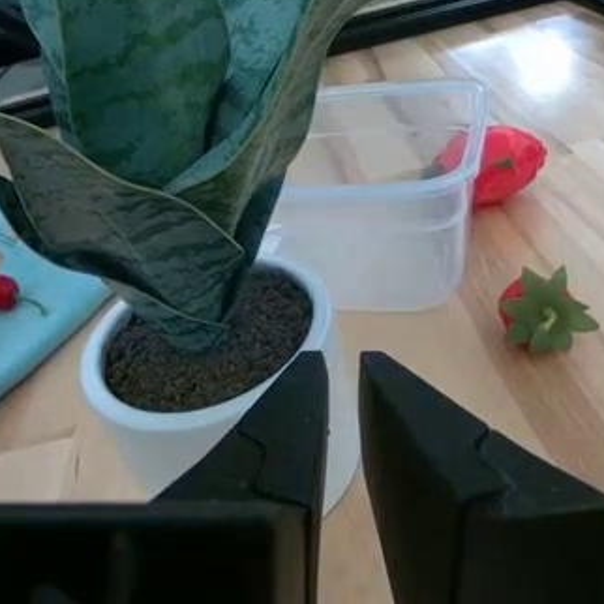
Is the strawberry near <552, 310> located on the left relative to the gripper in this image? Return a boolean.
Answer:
false
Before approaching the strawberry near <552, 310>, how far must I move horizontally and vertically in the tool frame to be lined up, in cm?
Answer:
Go 10.4 cm right and 5.6 cm down.
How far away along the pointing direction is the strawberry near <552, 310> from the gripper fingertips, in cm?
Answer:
15.0 cm in the pointing direction.
